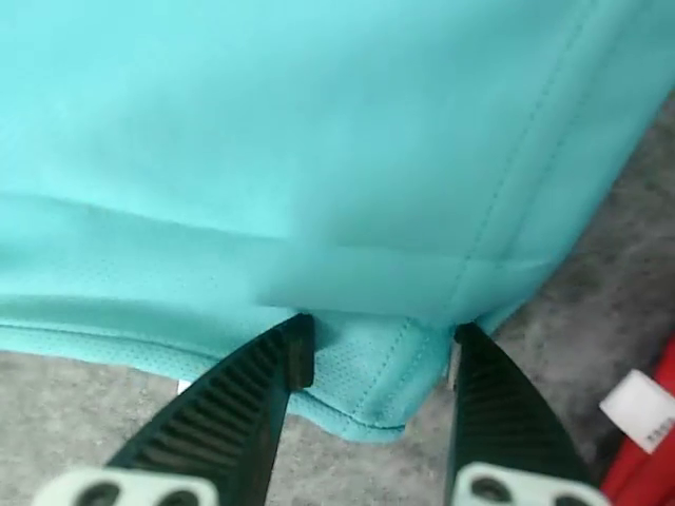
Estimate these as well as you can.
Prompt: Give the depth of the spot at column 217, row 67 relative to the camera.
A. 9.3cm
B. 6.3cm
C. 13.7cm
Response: A

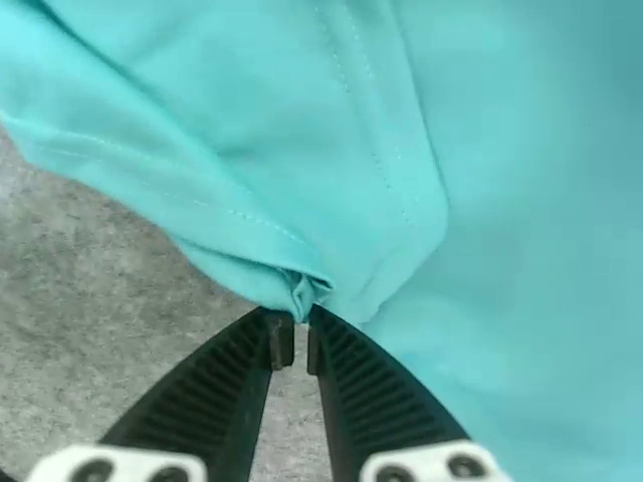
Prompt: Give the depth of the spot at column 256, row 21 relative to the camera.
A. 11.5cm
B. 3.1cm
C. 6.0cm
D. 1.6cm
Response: A

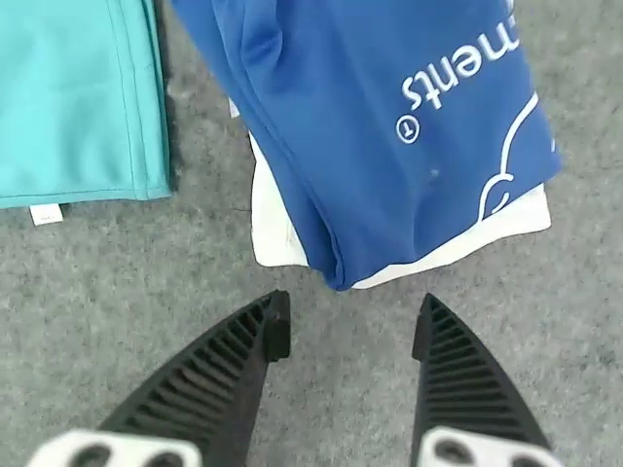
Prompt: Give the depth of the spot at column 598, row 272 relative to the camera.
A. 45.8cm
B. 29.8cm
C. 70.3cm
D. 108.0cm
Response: B

